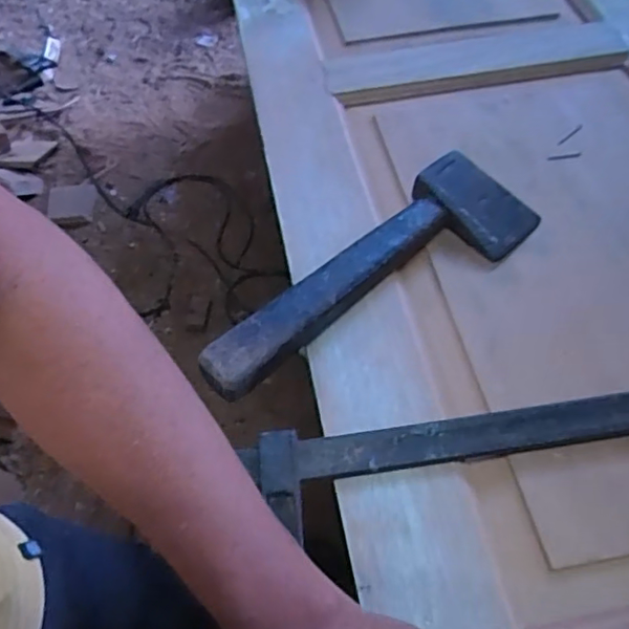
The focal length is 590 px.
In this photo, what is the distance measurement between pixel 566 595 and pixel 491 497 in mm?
76

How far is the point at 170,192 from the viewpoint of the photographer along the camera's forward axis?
5.524 ft

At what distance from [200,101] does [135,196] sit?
42.0cm

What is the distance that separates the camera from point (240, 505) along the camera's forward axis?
315 millimetres

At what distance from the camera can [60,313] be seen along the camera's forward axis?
28.1cm

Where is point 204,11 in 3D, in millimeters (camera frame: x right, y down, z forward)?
(-399, -1105, 2165)

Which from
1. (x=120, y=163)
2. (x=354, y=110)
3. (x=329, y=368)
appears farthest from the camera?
(x=120, y=163)

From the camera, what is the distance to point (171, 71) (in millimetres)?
1938

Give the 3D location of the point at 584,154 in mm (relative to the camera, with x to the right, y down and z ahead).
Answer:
(281, -167, 619)

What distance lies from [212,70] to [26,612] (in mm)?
1802

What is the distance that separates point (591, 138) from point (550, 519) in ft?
1.360

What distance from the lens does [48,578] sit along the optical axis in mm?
472

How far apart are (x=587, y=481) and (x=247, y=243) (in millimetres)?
1231

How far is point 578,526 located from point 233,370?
0.888 feet

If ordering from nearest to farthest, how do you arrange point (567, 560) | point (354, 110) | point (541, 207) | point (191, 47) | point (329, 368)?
point (567, 560) → point (329, 368) → point (541, 207) → point (354, 110) → point (191, 47)

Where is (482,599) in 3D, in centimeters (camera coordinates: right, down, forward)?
(11.0, 18.5, 38.7)

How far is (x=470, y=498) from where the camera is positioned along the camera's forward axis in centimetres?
42.6

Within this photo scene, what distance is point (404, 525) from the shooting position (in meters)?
0.413

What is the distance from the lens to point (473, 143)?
25.06 inches

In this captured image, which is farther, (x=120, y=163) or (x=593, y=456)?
(x=120, y=163)

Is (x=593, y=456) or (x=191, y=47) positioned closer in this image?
(x=593, y=456)

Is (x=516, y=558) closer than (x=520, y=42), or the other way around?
(x=516, y=558)

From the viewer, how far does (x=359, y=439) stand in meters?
0.438
